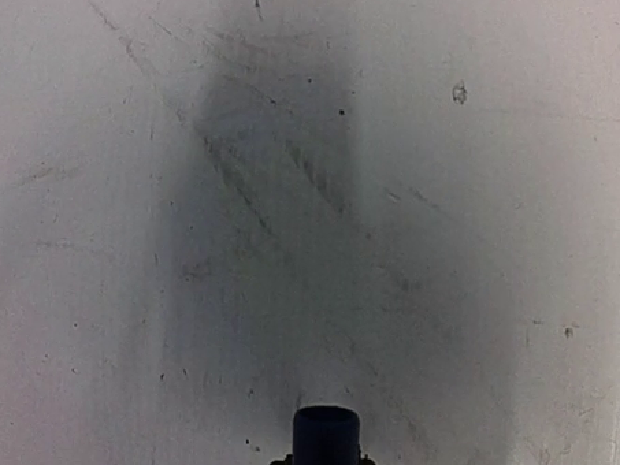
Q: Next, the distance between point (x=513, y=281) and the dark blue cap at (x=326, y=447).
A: Around 6.1 centimetres.
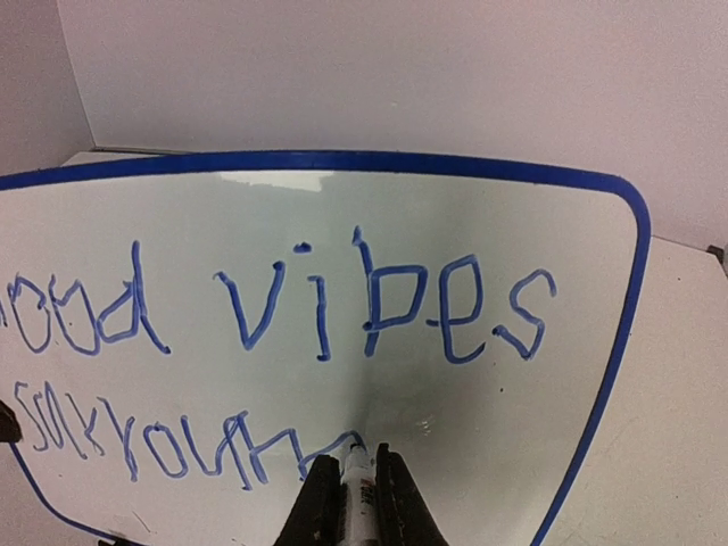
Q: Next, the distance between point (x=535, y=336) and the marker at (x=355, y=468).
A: Around 6.8 centimetres.
